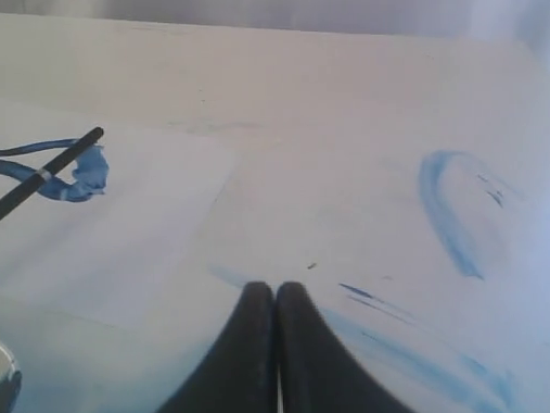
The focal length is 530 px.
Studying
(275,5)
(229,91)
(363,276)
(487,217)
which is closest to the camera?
(363,276)

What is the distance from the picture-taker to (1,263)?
352mm

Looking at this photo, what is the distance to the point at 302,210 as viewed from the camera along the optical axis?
0.407 meters

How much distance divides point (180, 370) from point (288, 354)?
0.730 feet

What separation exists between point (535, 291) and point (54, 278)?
30.7cm

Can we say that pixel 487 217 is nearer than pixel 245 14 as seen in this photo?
Yes

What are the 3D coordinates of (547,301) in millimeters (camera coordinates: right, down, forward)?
(170, 59, 344)

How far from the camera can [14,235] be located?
374 mm

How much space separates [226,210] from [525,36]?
53.7 centimetres

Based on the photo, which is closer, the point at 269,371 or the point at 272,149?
the point at 269,371

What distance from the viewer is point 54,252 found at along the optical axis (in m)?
0.362

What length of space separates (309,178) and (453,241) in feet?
0.402

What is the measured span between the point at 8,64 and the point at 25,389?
437 mm

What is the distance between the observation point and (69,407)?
27.7cm

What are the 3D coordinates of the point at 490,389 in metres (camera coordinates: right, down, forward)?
(0.114, 0.097, 0.293)

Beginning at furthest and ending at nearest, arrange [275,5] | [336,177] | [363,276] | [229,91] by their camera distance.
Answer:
[275,5]
[229,91]
[336,177]
[363,276]

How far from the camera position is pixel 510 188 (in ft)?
1.439

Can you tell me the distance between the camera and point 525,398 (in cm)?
29.0

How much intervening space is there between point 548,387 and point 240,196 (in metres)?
0.236

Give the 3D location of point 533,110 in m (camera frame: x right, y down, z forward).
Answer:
(0.261, -0.098, 0.547)

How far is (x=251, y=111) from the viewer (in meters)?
0.528

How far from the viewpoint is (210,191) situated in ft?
1.384
